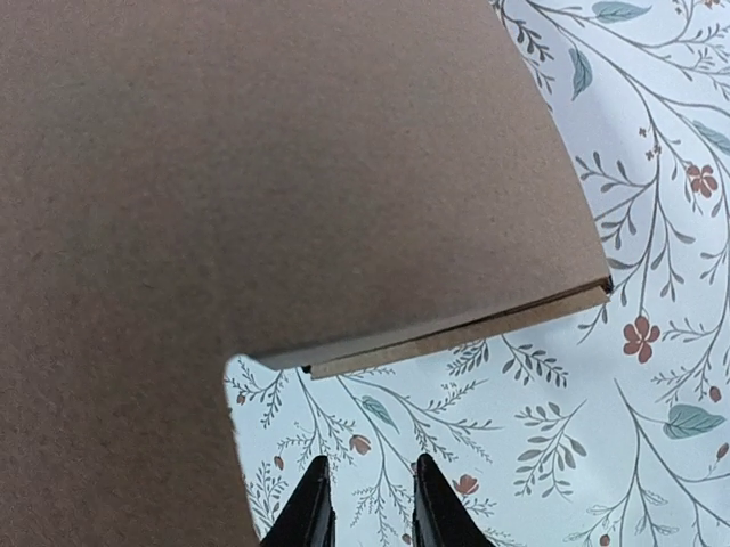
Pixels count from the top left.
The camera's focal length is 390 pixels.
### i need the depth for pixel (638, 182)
0.135 m

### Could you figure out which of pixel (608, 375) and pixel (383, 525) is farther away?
pixel (383, 525)

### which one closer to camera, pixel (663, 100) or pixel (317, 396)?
pixel (663, 100)

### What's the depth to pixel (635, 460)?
0.132 m

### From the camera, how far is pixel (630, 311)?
0.137 m

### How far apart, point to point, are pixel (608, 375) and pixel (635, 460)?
0.046 m

